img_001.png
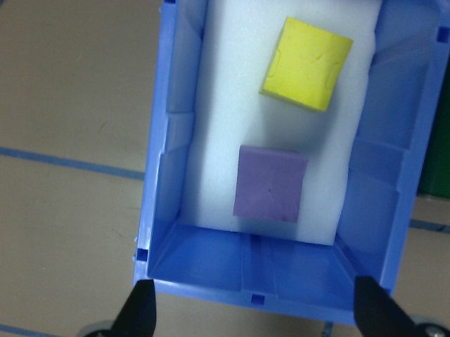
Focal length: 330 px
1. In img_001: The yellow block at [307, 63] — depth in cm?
27.3
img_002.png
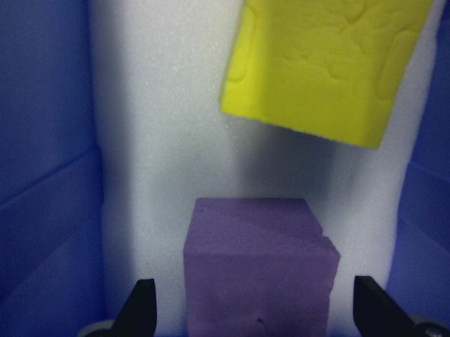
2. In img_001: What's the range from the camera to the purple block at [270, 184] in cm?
28.7
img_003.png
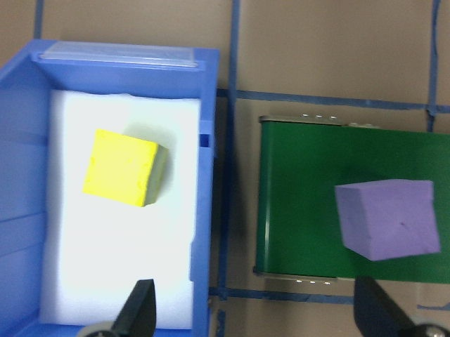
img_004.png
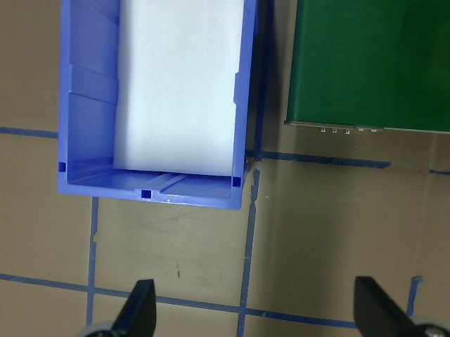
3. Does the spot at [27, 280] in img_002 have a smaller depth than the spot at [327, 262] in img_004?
Yes.
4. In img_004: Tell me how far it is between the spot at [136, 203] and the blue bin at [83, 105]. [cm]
17.7
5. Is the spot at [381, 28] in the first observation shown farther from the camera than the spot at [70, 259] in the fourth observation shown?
No.
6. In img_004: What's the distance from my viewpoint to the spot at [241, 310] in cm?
49.3
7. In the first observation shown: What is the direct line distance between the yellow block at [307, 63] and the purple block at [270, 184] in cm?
10.7
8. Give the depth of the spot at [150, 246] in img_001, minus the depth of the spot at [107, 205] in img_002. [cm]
7.2
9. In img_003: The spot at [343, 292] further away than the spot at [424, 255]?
Yes.
